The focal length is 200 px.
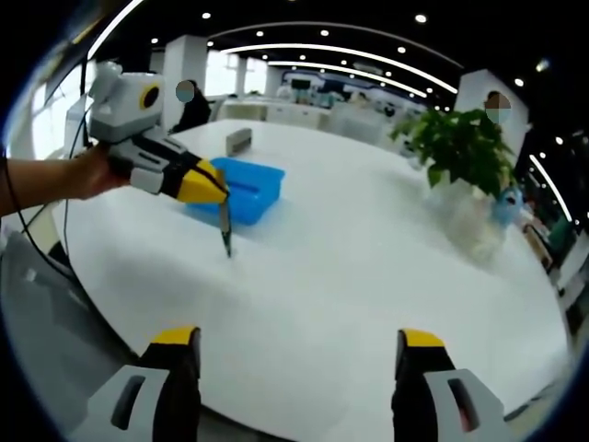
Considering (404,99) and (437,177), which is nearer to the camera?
(437,177)

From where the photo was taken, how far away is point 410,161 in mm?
810

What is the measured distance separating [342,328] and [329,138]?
89.9 centimetres

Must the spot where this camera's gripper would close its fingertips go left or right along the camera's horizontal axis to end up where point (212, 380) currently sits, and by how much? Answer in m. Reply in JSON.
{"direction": "left", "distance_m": 0.083}

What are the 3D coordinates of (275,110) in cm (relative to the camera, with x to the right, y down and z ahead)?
(-29.5, -170.9, 230.8)

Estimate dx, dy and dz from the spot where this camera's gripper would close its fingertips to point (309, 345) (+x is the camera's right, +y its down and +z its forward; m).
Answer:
(0.009, 0.053, 0.051)

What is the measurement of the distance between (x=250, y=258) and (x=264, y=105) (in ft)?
9.948

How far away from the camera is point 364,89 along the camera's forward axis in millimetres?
3882

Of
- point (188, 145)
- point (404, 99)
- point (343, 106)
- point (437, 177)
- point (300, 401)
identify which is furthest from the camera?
point (404, 99)

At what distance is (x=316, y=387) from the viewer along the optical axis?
14.2 centimetres

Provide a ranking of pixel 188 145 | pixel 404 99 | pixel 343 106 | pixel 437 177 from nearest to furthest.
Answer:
pixel 437 177
pixel 188 145
pixel 343 106
pixel 404 99

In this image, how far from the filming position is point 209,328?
0.568 feet

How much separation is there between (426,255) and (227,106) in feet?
11.498

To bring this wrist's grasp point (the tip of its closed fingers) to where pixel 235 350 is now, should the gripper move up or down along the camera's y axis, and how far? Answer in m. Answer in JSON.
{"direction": "down", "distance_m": 0.053}

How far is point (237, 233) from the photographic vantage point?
0.945 feet

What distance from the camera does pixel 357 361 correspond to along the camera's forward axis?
0.541ft

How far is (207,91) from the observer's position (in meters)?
3.164

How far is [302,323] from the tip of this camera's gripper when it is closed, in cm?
7.8

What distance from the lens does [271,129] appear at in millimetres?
881

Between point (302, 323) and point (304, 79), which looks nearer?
point (302, 323)

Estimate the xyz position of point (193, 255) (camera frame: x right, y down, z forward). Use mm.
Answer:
(-143, 30, 243)

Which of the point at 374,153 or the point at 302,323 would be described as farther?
the point at 374,153

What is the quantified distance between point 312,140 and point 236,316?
0.791m

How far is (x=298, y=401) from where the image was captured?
0.423 ft

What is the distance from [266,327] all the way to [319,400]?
0.095m

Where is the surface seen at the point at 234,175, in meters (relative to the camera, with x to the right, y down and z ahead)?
(-0.134, -0.125, 0.389)

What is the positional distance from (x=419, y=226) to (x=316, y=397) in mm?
390
